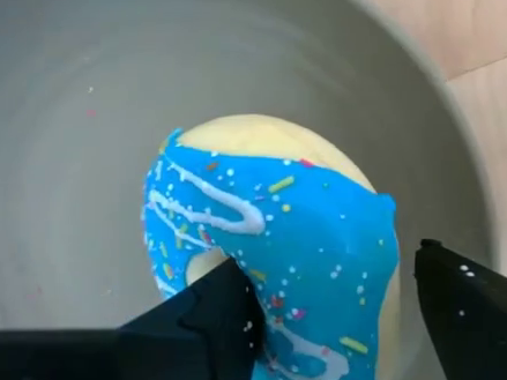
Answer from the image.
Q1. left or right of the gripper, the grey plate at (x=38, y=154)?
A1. left

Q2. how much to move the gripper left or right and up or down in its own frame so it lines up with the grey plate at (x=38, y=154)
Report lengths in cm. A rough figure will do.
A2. left 11 centimetres / up 2 centimetres

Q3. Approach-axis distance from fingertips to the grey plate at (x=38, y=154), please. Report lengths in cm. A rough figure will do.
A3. 3 centimetres

